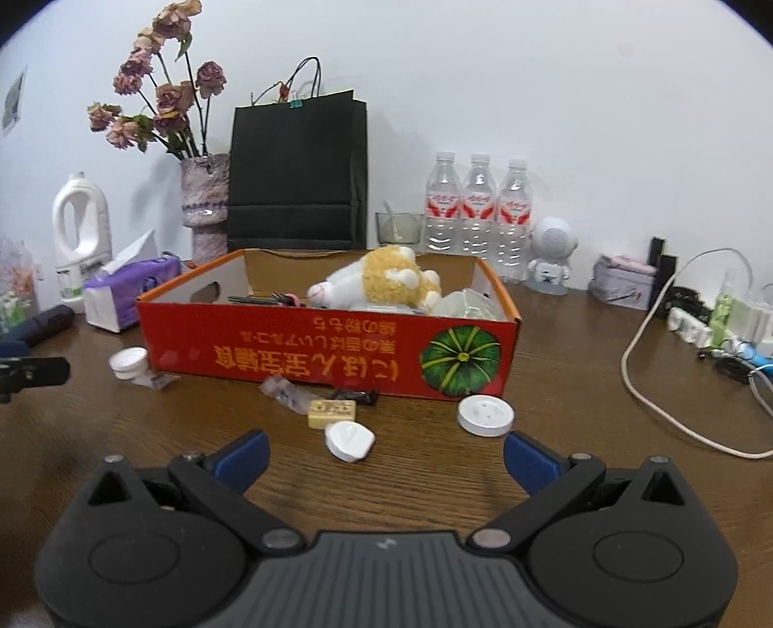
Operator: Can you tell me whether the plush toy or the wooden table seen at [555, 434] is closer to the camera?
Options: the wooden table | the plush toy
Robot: the wooden table
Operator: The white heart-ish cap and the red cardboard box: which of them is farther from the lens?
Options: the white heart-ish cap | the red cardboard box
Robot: the red cardboard box
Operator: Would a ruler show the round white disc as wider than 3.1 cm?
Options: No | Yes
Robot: Yes
